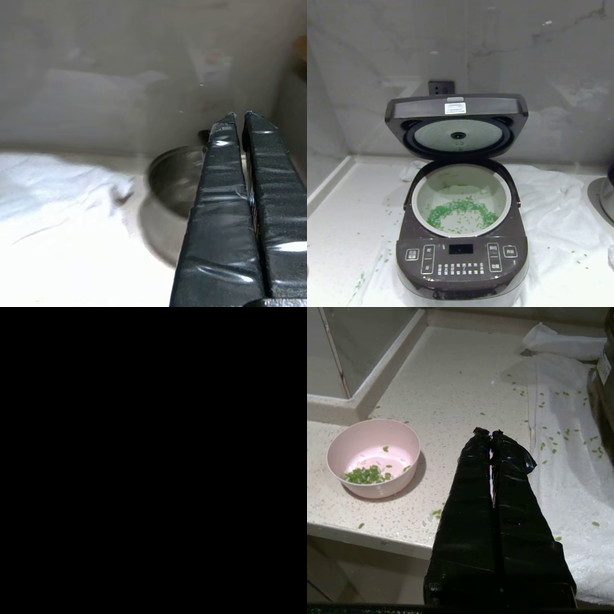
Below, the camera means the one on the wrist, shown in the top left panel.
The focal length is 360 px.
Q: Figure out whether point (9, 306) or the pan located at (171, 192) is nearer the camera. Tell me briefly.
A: Point (9, 306).
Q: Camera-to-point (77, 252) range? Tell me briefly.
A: Maybe 594 mm.
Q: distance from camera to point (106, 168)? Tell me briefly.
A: Roughly 760 mm.
